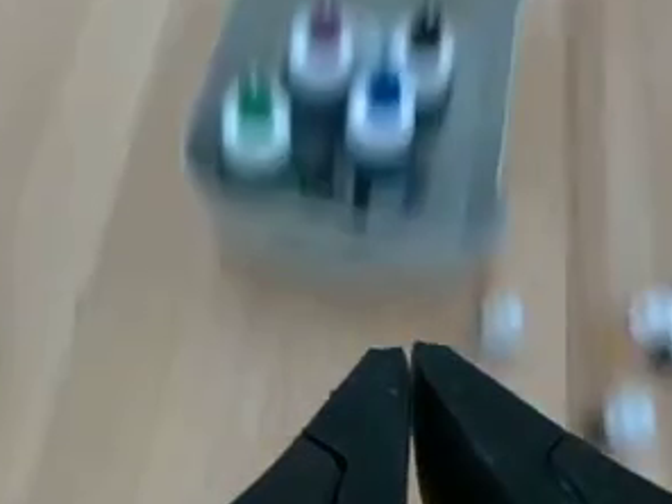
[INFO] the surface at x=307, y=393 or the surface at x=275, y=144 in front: surface at x=275, y=144
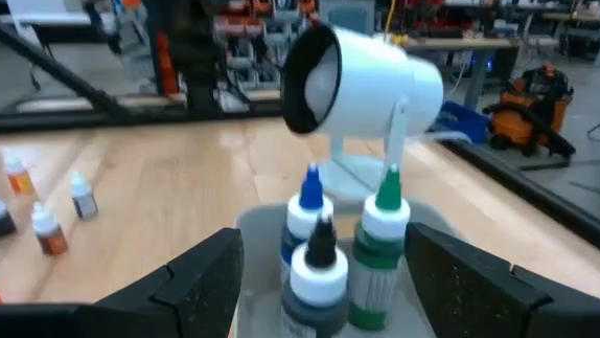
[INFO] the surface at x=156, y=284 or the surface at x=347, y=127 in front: surface at x=156, y=284
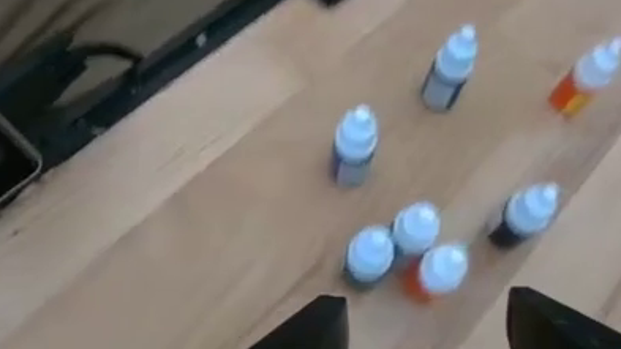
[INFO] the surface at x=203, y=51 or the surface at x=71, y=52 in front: surface at x=71, y=52
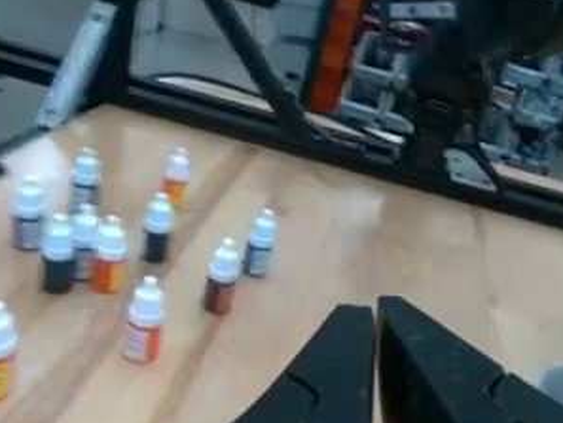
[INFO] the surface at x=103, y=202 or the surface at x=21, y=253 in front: surface at x=21, y=253
